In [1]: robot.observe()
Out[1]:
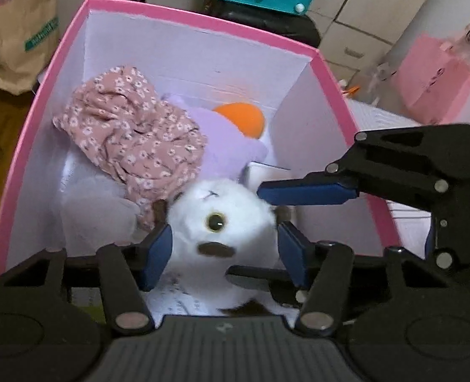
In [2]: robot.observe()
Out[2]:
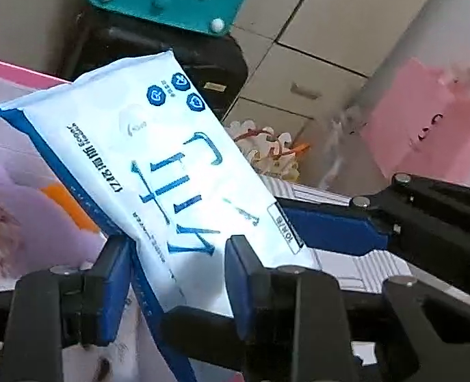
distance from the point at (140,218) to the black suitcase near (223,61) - 34.1 inches
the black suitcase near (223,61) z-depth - 38.9 inches
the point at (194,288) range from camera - 6.5 inches
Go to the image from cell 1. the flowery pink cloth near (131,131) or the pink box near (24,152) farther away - The flowery pink cloth
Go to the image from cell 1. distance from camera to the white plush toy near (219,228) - 6.5 inches
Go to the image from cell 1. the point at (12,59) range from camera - 26.6 inches
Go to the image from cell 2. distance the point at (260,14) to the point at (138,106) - 41.9 inches
